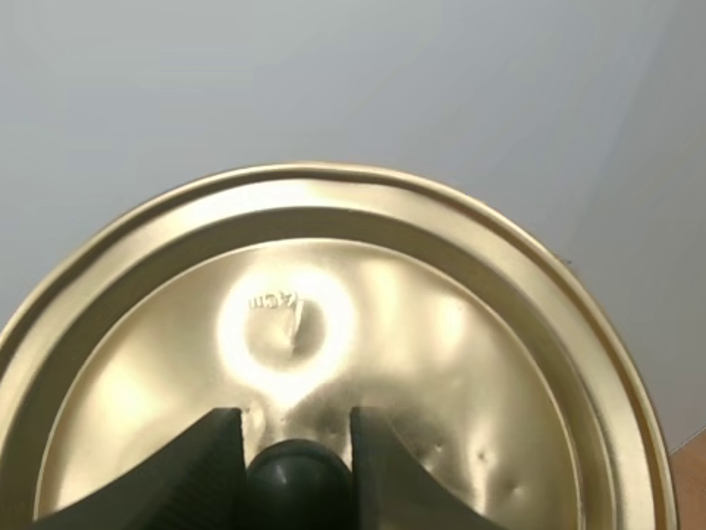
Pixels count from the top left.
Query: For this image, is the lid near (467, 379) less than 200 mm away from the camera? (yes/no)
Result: yes
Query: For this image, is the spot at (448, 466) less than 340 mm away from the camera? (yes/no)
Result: yes
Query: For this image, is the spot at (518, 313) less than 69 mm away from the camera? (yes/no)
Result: no
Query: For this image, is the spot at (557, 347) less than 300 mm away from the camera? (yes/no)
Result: yes
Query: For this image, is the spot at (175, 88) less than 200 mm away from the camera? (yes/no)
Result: no
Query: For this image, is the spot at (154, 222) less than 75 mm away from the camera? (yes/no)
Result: no
